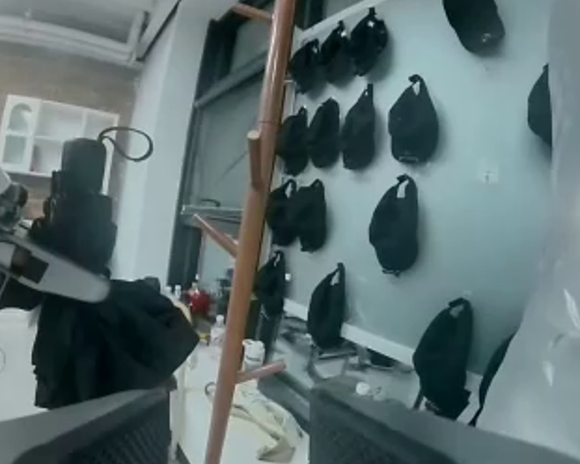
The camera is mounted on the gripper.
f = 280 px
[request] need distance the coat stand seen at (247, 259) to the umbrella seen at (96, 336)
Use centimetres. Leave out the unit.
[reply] 24.5
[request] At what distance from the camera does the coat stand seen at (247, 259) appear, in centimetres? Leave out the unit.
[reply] 41.9
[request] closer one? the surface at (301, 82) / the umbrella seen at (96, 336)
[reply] umbrella seen at (96, 336)
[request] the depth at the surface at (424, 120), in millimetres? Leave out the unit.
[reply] 758
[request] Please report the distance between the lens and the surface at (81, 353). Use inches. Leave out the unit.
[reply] 7.7
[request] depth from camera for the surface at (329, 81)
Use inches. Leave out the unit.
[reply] 42.9
